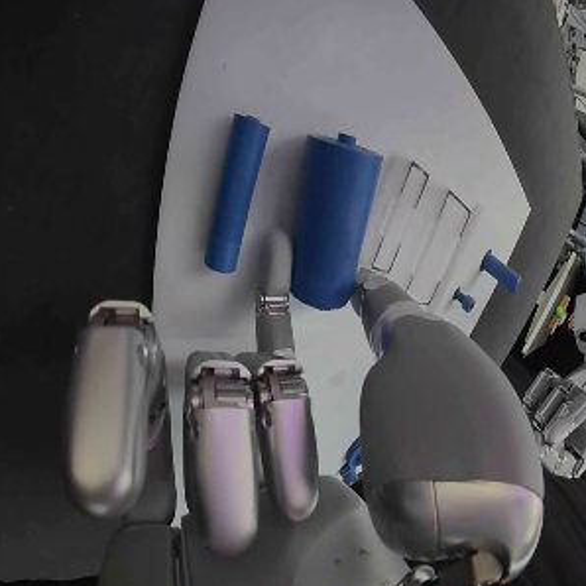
Looking at the point at (496, 126) and the point at (187, 128), the camera sits closer to the point at (187, 128).
Seen from the camera, of the point at (382, 215) and the point at (410, 280) the further one is the point at (410, 280).
Subtracting the depth of the point at (189, 315) from that of the point at (415, 268) gives 2.3 inches.
